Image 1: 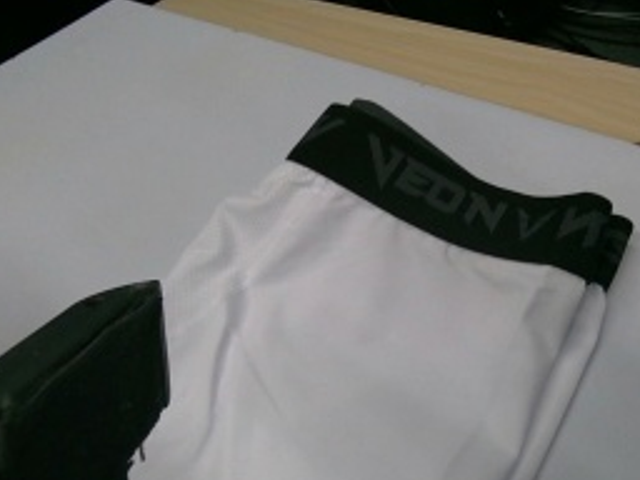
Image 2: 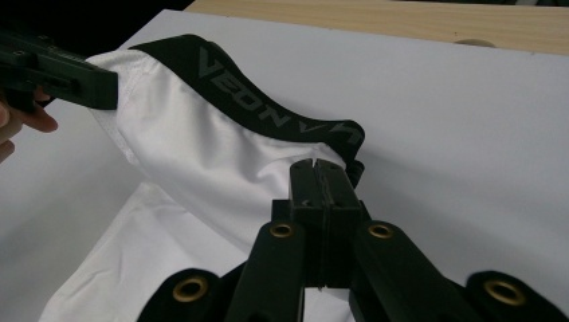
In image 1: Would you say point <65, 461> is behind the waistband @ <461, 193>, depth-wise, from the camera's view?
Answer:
No
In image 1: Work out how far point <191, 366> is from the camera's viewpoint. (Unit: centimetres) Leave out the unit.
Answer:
24.1
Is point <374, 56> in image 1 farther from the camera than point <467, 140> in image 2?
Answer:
Yes
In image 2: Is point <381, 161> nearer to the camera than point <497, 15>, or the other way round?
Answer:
point <381, 161>
